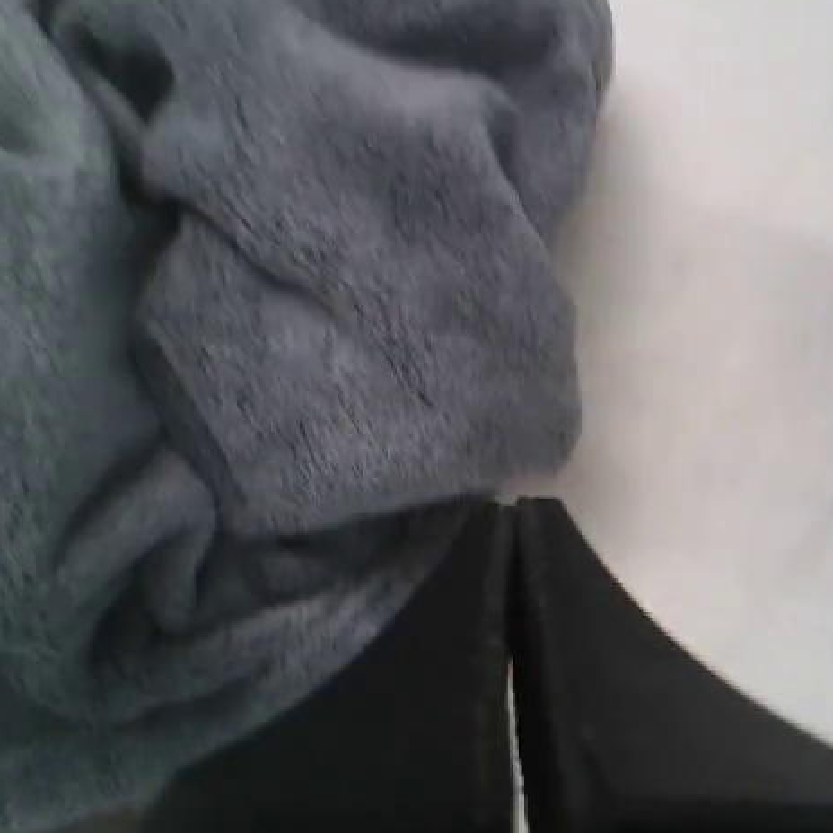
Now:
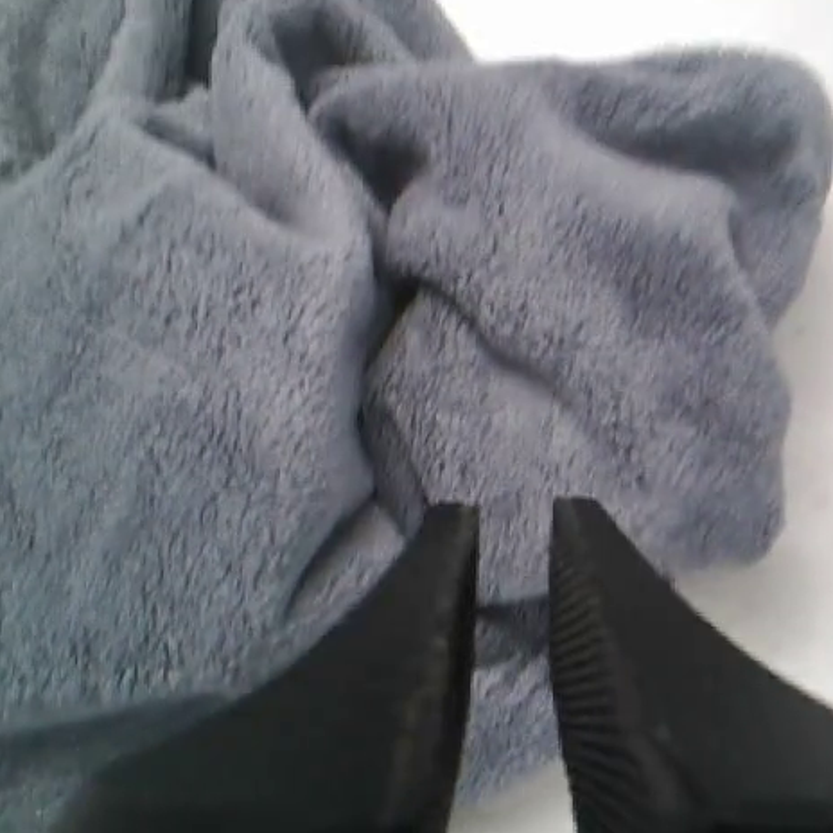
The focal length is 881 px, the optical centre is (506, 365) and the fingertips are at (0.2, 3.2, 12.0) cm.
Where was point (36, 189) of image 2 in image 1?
out of view
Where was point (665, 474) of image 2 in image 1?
[447, 388]
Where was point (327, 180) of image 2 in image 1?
[63, 96]
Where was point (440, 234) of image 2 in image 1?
[184, 147]
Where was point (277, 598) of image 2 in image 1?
[39, 547]
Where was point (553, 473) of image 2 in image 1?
[337, 396]
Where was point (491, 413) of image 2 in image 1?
[265, 339]
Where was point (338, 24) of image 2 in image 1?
out of view
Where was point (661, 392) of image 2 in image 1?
[432, 303]
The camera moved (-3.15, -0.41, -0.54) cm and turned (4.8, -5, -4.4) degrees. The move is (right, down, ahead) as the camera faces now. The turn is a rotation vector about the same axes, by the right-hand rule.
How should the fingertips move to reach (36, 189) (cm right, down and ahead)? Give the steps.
Same point in image 1: out of view, so can't triangulate
Estimated depth ≈ 20.1 cm
Right of the camera = (x - centre x) * depth / focal length = (36 - 506) * 20.1 / 881 = -10.7 cm
Down from the camera = (y - centre y) * depth / focal length = (189 - 365) * 20.1 / 881 = -4.0 cm
From the fingertips = (right, down, depth) - fingertips = (-10.7, -4.0, 20.1) - (0.2, 3.2, 12.0) = (-10.9, -7.2, 8.1) cm
Between the fingers? no
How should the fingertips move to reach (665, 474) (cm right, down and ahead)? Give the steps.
Same point in image 1: (447, 388)
Lens distortion: small
With the camera's turn undone = (447, 388) rotated by (-4.8, 5, 4.4) degrees = (519, 460)
Disparity in x = 519 - 665 = -146 px
Pixels from centre = 519 - 506 = 13 px
Depth = (focal length * move right - pixels from centre * move ahead) / disparity = (881 * (-3.15) - 13 * (-0.54)) / (-146) = (-2775.15 - (-7.02)) / (-146) = -2768.13 / (-146) = 19.0 cm
Right of the camera = (x - centre x) * depth / focal length = (665 - 506) * 19.0 / 881 = 3.4 cm
Down from the camera = (y - centre y) * depth / focal length = (474 - 365) * 19.0 / 881 = 2.4 cm
From the fingertips = (right, down, depth) - fingertips = (3.4, 2.4, 19.0) - (0.2, 3.2, 12.0) = (3.2, -0.8, 7.0) cm
Between the fingers? no
